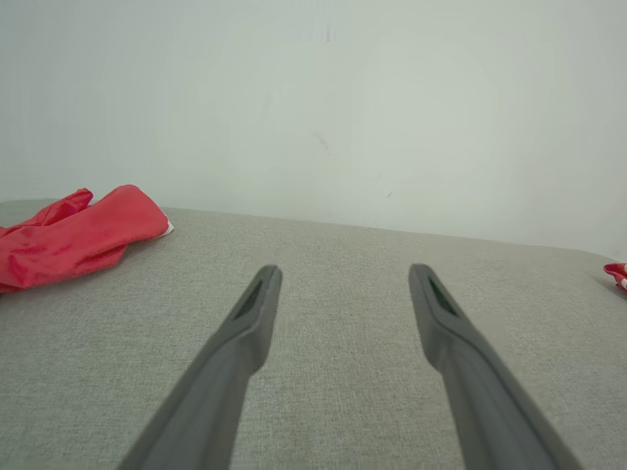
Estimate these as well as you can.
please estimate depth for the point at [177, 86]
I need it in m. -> 0.542 m
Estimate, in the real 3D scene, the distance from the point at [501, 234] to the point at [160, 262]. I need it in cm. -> 75.2 cm
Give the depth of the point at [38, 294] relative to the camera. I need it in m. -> 0.253 m
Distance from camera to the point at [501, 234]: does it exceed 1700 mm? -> Nope
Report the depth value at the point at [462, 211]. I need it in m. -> 0.713 m
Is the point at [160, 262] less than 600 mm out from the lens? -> Yep
